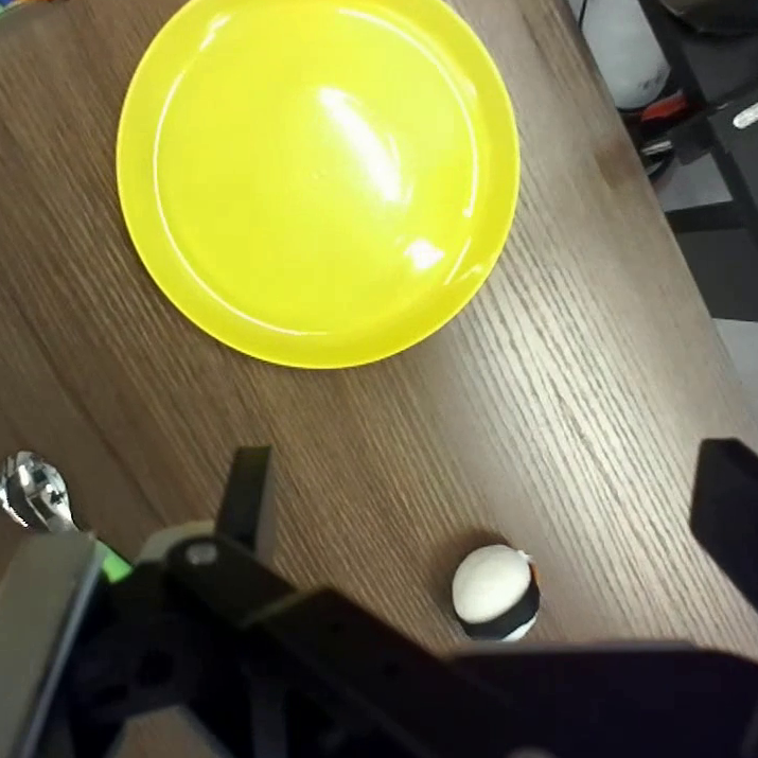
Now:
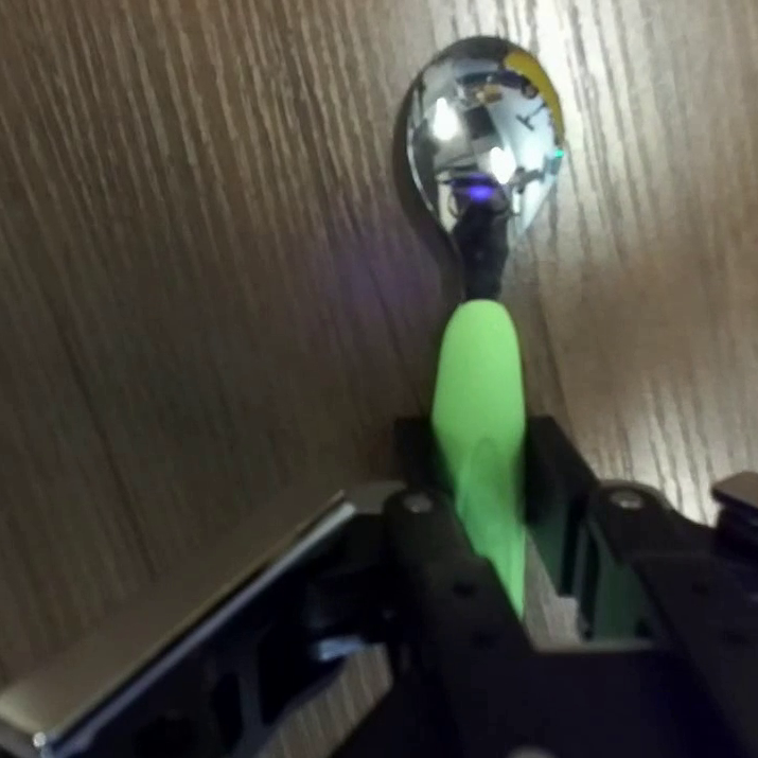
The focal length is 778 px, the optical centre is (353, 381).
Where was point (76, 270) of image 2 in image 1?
out of view
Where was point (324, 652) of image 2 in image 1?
on the gripper
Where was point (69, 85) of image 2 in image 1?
out of view
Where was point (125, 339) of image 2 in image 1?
out of view
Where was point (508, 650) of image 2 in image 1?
on the gripper
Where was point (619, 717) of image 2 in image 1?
on the gripper
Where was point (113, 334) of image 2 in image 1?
out of view
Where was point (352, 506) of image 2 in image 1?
on the gripper
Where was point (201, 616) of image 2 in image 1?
on the gripper
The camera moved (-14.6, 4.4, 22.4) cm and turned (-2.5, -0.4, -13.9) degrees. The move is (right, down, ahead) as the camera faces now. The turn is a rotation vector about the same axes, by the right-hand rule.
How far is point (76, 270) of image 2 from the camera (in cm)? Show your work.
Same point in image 1: out of view, so can't triangulate
Estimated depth ≈ 16.6 cm
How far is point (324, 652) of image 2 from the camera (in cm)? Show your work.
Same point in image 1: it moves with the camera, so can't triangulate
Estimated depth ≈ 11.9 cm
